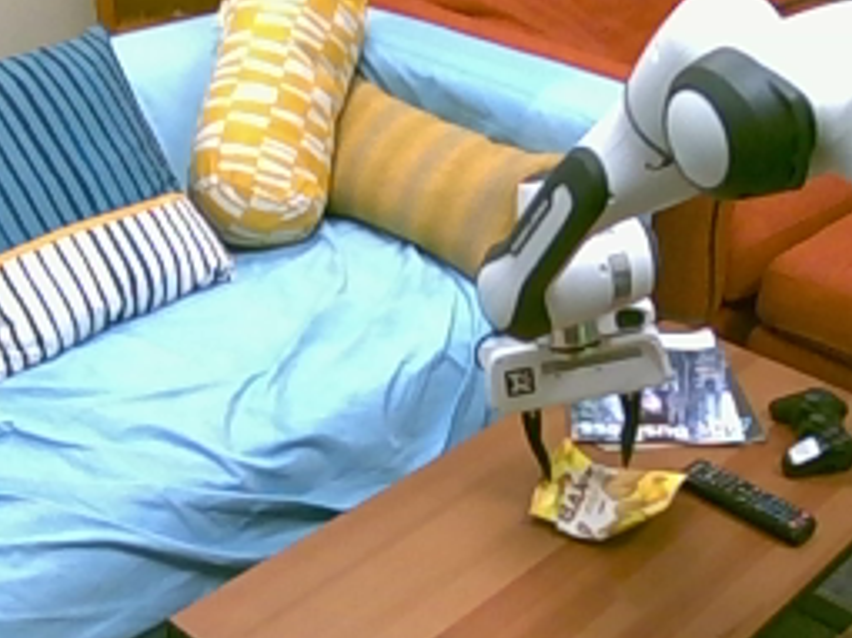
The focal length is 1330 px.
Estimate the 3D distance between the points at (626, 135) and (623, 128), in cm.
0.7
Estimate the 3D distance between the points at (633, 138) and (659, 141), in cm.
2.8
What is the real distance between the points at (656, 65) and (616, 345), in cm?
42.3
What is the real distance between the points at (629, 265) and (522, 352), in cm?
18.9
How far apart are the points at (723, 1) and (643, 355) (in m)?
0.501
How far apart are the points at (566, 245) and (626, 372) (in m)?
0.308
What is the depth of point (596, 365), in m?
1.419
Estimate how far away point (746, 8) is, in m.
0.961
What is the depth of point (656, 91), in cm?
102.6
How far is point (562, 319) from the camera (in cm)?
124.7
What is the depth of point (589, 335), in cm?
137.8
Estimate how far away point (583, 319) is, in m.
1.263
